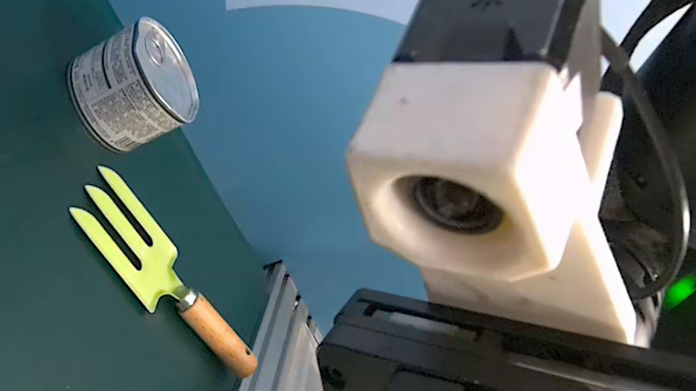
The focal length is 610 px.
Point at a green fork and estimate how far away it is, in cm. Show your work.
Position in the image: (155, 282)
Edges: (87, 186), (240, 377)
Size in the image = √((240 − 87)² + (377 − 186)²) = 245 px
Physical size ≈ 18.5 cm
Depth = focal length × physical size ÷ size in the image = 610 × 18.5 ÷ 245 = 46.1 cm
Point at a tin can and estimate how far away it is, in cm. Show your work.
Position in the image: (130, 81)
Edges: (79, 113), (186, 59)
Size in the image = √((186 − 79)² + (113 − 59)²) = 120 px
Physical size ≈ 8.6 cm
Depth = focal length × physical size ÷ size in the image = 610 × 8.6 ÷ 120 = 43.7 cm
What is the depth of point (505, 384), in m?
0.143
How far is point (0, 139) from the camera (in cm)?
35.2
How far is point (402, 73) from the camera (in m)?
0.114
